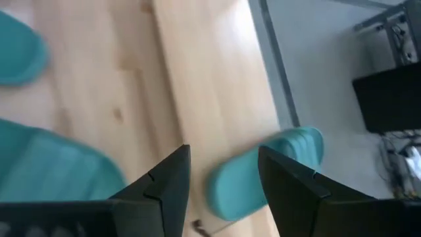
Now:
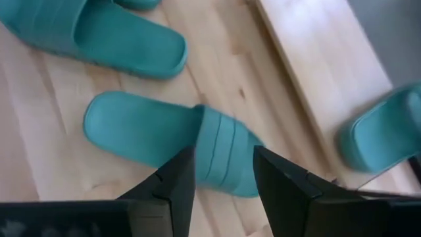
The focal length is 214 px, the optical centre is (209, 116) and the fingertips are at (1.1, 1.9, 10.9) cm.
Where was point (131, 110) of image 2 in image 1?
out of view
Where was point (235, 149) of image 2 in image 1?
[73, 181]
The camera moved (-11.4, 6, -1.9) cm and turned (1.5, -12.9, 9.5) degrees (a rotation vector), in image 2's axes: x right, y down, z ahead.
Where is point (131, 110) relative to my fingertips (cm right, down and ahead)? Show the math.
Same point in image 1: out of view, so can't triangulate
Depth ≈ 27.2 cm
Right of the camera = (x - centre x) · depth / focal length = (131 - 209) · 27.2 / 214 = -9.9 cm
Down from the camera = (y - centre y) · depth / focal length = (110 - 116) · 27.2 / 214 = -0.8 cm
Offset = (right, down, depth) - fingertips = (-9.9, -0.8, 27.2) - (1.1, 1.9, 10.9) = (-11.0, -2.7, 16.3) cm
Between the fingers? no
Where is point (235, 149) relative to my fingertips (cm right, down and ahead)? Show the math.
Same point in image 1: (73, 181)
Lens distortion: small
Without the rotation = (73, 181) rotated by (-1.5, 12.9, -9.5) degrees = (143, 196)
Disparity in x = 143 - 235 = -92 px
Pixels from centre = 143 - 209 = -66 px
Depth = (focal length · move right - pixels from centre · move ahead) / disparity = (214 · (-11.4) - (-66) · (-1.9)) / (-92) = (-2439.6 - 125.4) / (-92) = -2565 / (-92) = 27.9 cm
Right of the camera = (x - centre x) · depth / focal length = (235 - 209) · 27.9 / 214 = 3.4 cm
Down from the camera = (y - centre y) · depth / focal length = (149 - 116) · 27.9 / 214 = 4.3 cm
Offset = (right, down, depth) - fingertips = (3.4, 4.3, 27.9) - (1.1, 1.9, 10.9) = (2.3, 2.4, 17.0) cm
Between the fingers? no
